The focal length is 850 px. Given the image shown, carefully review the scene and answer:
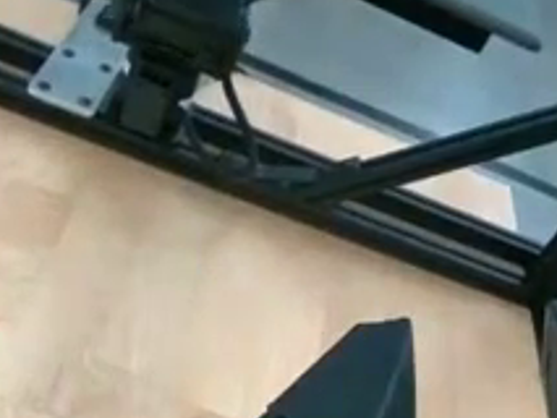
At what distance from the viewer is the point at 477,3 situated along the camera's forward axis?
3.332 ft

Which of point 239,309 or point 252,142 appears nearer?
point 239,309

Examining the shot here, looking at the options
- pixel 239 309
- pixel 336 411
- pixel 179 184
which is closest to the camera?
pixel 336 411

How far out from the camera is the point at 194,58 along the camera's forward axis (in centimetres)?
62.7

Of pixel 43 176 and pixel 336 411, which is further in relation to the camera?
pixel 43 176

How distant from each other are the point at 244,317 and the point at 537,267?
271 millimetres

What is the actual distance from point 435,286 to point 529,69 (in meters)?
2.913

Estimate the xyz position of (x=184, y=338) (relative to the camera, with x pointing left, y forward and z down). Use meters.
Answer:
(0.058, 0.556, 0.082)

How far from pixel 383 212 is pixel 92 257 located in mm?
256

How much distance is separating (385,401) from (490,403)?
57.0 cm

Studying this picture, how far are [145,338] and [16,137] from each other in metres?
0.193

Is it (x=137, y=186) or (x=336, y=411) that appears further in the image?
(x=137, y=186)

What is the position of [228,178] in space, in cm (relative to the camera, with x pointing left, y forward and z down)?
(3.6, 67.2, -2.4)

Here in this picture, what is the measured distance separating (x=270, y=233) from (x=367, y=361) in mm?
578

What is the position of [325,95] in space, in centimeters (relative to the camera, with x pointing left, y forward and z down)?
(-15.1, 259.4, -34.9)

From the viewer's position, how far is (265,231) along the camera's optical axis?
664 mm

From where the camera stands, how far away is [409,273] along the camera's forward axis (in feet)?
2.265

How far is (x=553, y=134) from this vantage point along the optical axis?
2.005 ft

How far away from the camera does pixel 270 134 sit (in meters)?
0.753

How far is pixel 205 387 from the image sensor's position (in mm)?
533

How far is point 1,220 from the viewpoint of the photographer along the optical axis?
22.58 inches

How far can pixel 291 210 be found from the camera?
0.682m

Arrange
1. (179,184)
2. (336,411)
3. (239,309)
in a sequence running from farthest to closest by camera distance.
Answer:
1. (179,184)
2. (239,309)
3. (336,411)
